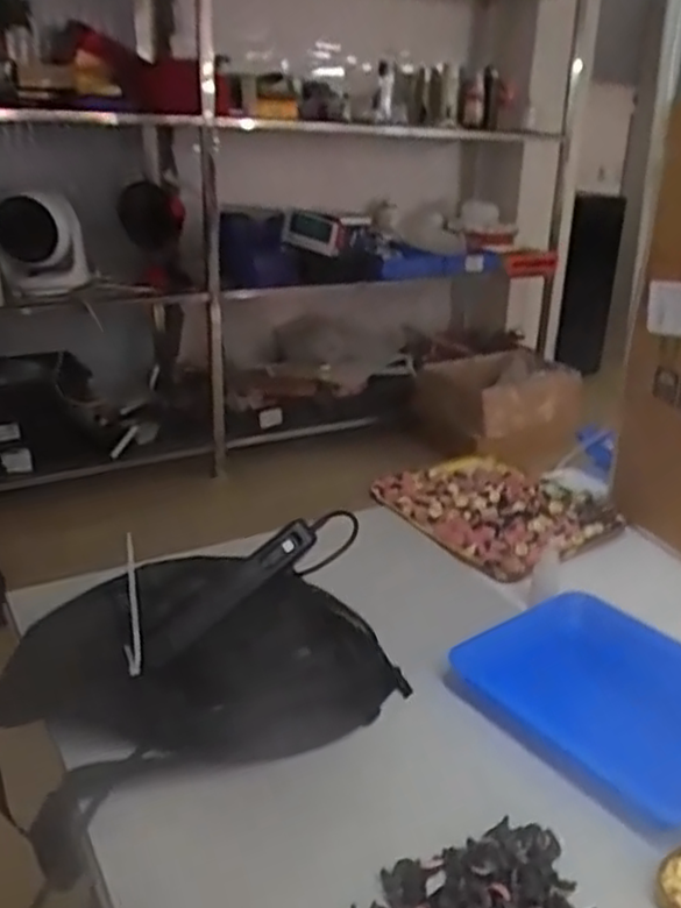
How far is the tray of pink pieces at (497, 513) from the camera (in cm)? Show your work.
Edges: (377, 481), (584, 550)
Actual size ≈ 25.0 cm
Size in the image = √((584 - 377)² + (550 - 481)²) = 218 px
Focal length ≈ 820 px
Depth = focal length · actual size / size in the image = 820 · 25.0 / 218 = 94.0 cm
